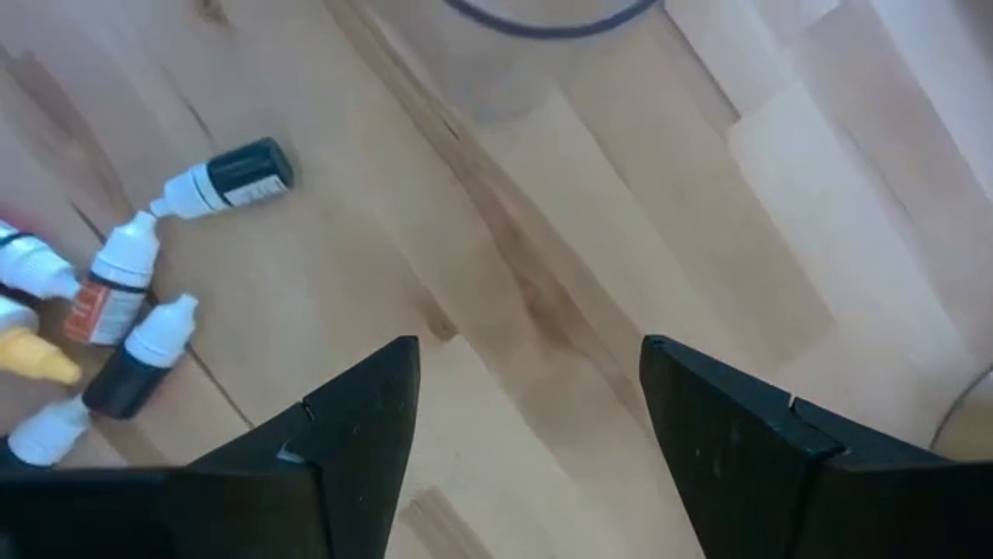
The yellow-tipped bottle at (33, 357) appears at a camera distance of 17 cm.
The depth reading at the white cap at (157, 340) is 18 cm.
